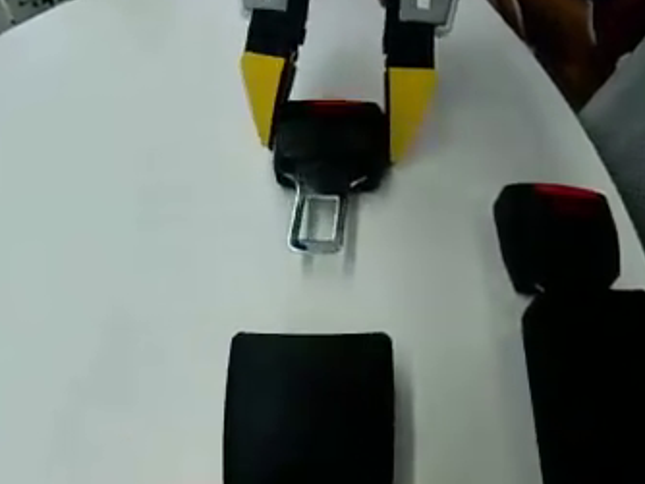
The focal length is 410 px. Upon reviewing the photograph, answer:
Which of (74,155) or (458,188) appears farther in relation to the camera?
(74,155)

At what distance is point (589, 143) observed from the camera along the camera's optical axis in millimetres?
219

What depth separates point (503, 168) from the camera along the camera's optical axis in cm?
20.3

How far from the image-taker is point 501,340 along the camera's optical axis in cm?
14.9

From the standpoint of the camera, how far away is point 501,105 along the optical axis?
23.7 cm

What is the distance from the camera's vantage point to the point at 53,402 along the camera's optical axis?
0.452ft

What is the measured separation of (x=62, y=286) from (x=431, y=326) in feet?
0.56

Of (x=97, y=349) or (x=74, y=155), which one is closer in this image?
(x=97, y=349)

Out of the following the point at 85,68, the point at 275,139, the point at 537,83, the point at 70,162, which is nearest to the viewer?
the point at 275,139

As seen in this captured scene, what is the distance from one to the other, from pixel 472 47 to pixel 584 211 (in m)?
0.19

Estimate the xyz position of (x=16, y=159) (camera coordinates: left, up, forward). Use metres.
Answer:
(0.221, 0.071, 0.237)

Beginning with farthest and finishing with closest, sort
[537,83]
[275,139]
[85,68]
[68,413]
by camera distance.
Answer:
[85,68] > [537,83] > [275,139] > [68,413]

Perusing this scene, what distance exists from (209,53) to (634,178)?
12.29 inches

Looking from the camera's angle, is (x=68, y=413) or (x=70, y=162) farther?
(x=70, y=162)

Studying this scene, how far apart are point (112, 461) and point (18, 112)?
0.32 meters

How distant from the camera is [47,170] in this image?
0.22 metres

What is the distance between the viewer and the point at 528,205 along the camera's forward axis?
0.15 m

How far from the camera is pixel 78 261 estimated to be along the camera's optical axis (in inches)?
7.03

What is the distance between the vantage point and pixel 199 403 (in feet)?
0.46

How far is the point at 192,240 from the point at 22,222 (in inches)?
4.75

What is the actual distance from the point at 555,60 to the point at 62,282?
98.8cm

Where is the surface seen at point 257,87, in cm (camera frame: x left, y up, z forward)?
(3.1, 7.7, 19.2)

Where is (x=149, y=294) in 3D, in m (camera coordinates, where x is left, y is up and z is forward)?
(0.075, -0.021, 0.166)
